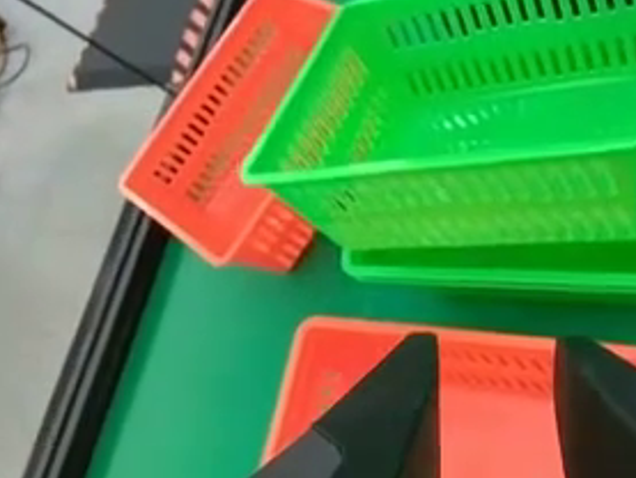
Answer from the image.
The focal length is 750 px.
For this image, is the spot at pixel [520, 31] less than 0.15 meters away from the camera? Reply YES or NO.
NO

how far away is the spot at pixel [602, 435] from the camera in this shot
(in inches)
3.1 inches

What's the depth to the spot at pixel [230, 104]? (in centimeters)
46.8 centimeters

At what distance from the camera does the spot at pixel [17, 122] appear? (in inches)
88.9 inches

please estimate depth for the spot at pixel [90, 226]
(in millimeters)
1886 millimeters

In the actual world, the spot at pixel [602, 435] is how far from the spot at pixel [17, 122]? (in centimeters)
237.5 centimeters

